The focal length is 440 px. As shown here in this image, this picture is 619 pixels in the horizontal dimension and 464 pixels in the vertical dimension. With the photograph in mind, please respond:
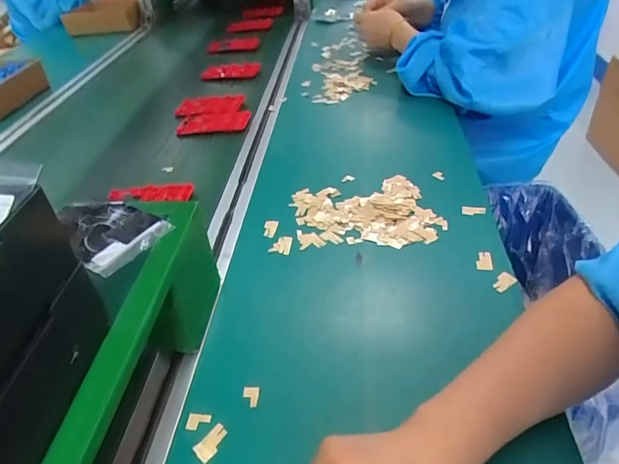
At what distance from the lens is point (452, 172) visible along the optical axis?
910mm

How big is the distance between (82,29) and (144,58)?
0.36 metres

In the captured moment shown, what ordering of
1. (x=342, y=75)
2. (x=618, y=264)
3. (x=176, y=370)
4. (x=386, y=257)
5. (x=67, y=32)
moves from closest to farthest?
(x=618, y=264) → (x=176, y=370) → (x=386, y=257) → (x=342, y=75) → (x=67, y=32)

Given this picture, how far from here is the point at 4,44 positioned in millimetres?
2278

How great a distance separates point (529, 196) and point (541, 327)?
1.658 ft

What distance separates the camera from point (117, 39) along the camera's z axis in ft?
4.03

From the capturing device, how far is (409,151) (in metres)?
0.87

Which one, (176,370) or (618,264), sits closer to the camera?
(618,264)

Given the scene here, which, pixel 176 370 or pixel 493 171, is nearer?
pixel 176 370

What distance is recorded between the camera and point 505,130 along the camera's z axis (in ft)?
2.68

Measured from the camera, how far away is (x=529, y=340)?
0.34 meters

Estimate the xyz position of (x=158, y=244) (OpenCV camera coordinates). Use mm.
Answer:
(-122, 10, 356)

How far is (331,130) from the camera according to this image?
0.83 meters

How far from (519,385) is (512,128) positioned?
618 mm

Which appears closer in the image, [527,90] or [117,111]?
[527,90]

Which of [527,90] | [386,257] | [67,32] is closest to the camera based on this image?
[386,257]

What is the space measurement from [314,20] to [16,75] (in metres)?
0.72

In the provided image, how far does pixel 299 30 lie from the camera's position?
3.615 ft

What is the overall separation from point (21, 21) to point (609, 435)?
71.47 inches

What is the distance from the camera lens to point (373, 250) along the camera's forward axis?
0.49 metres

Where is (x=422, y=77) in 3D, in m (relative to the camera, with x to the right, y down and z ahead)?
(0.190, -0.262, 0.745)

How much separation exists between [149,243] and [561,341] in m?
0.33

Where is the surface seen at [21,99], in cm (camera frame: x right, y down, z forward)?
(-56.4, -26.0, 86.3)
